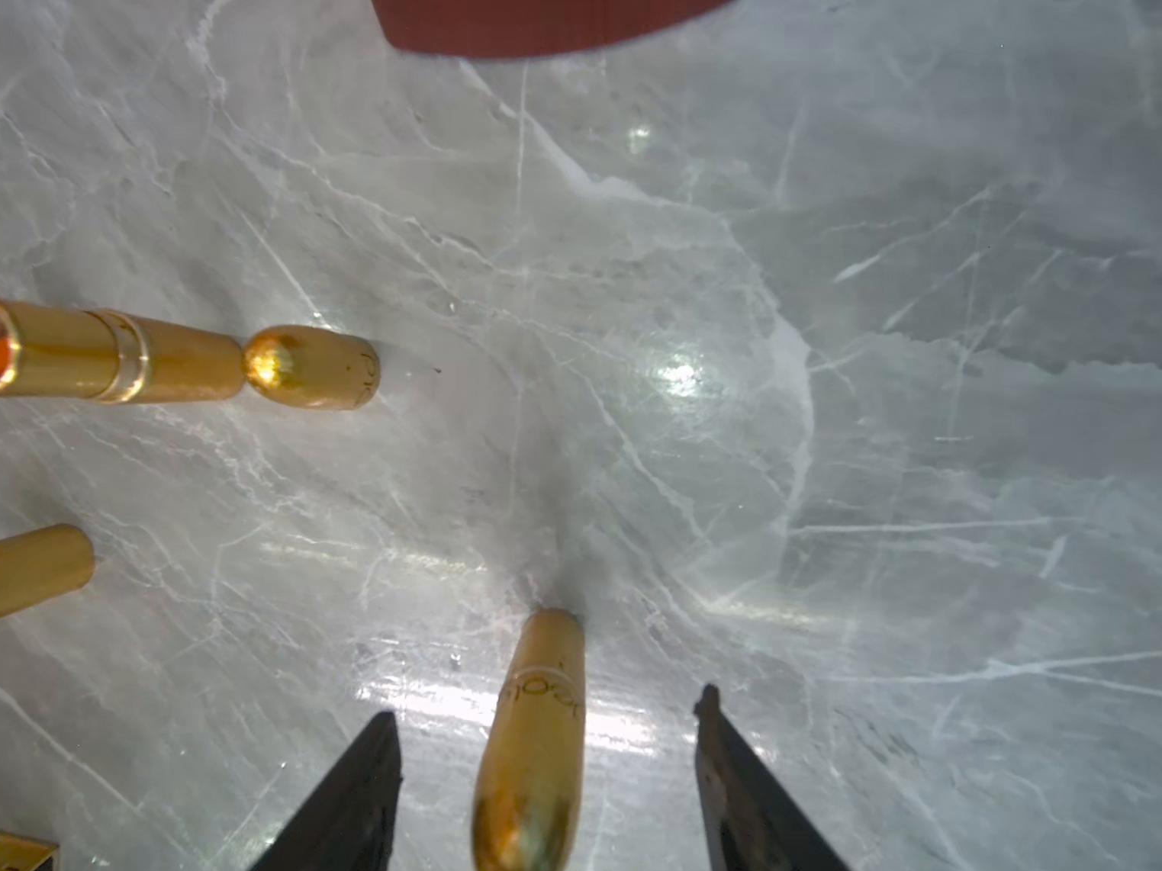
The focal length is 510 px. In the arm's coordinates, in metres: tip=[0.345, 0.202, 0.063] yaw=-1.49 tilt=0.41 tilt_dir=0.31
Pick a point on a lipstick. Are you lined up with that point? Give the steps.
Lipstick: at (530, 753)
Spot straight below the gripper: (552, 740)
Gap right in the image ≈ -0.003 m
Gap up in the image ≈ 0.003 m
Image right, in the arm's axes = (cos(yaw), sin(yaw)) = (cos(-1.49), sin(-1.49)) = (0.081, -0.997)
Image up, in the arm's axes = (-sin(yaw), cos(yaw)) = (0.997, 0.081)
Move = gap right × image right + gap up × image up = -0.003 × (0.081, -0.997) + 0.003 × (0.997, 0.081) = (0.003, 0.003) m
Target = tip + move = (0.345, 0.202) + (0.003, 0.003) = (0.348, 0.205) m
Distance to move = √(0.003² + 0.003²) = 0.004 m
Lined up (within 0.02 m)? 0.004 < 0.02, so yes
